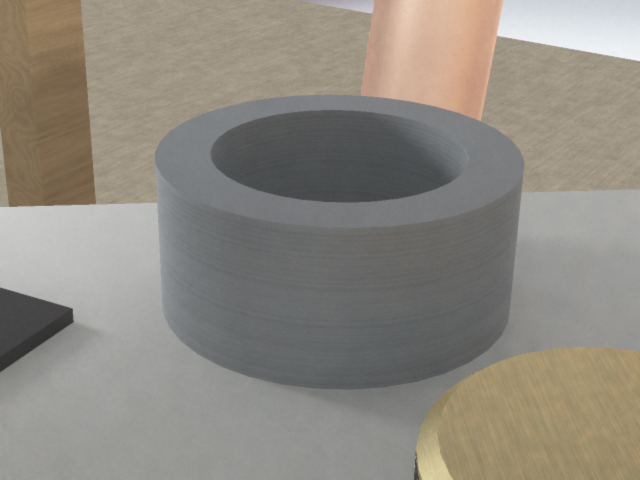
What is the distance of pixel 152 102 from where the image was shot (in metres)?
4.278

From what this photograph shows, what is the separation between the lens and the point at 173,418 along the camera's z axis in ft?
0.949

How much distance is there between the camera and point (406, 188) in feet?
1.210

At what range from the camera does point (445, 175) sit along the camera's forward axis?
13.88 inches

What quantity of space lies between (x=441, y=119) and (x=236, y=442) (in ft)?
0.436

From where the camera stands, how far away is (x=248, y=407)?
0.294m

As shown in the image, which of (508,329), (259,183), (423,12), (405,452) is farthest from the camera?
(423,12)

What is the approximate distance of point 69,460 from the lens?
0.894 feet

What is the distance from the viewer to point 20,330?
319 mm

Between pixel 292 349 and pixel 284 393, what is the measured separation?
0.012 metres

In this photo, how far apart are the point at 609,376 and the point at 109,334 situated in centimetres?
14.9

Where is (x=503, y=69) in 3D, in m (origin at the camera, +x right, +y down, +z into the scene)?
(0.777, -0.722, 4.751)

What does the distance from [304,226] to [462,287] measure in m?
0.049

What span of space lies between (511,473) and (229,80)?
4406 mm

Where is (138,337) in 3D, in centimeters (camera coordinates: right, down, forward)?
(-5.3, 2.8, 32.6)

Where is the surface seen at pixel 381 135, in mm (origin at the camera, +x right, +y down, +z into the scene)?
(20, -34, 366)

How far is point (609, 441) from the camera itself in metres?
0.223

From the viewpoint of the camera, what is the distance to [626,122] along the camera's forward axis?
13.642ft

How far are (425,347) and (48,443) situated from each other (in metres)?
0.101

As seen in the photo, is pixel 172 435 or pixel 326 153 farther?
pixel 326 153

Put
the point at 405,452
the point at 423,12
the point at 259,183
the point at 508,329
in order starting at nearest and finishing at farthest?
the point at 405,452, the point at 508,329, the point at 259,183, the point at 423,12

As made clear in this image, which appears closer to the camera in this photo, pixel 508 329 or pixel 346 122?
pixel 508 329

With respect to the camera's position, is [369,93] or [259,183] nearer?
[259,183]
